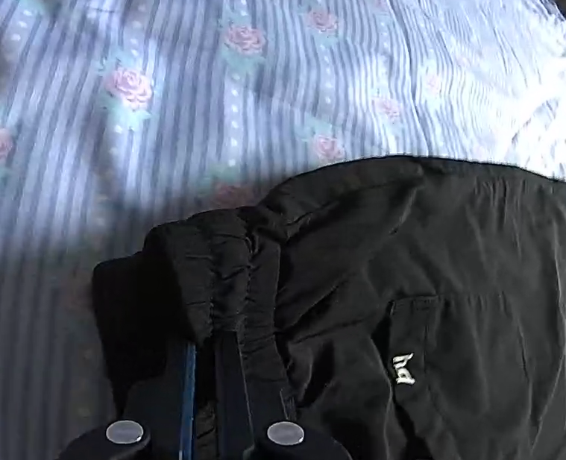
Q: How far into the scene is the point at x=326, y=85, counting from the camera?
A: 22.3 centimeters from the camera.
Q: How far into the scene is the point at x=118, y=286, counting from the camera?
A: 13.6 centimeters from the camera.
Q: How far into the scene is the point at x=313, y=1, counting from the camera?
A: 24.5 centimeters from the camera.
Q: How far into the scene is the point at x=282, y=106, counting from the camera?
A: 20.1 centimeters from the camera.
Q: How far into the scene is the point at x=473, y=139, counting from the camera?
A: 30.2 centimeters from the camera.
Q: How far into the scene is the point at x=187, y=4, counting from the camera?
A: 19.0 centimeters from the camera.
